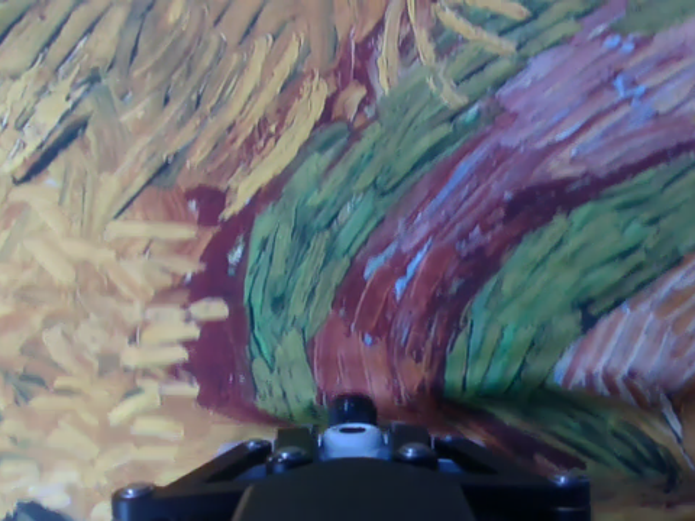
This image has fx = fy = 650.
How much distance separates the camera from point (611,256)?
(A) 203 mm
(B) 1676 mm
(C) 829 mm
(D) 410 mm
D
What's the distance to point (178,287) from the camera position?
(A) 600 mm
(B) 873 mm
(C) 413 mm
C
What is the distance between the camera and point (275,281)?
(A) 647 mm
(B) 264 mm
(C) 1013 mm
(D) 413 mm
D
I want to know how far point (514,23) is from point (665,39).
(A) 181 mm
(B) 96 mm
B
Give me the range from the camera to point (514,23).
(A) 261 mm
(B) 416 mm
B
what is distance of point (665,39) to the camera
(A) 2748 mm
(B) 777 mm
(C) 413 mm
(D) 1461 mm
C
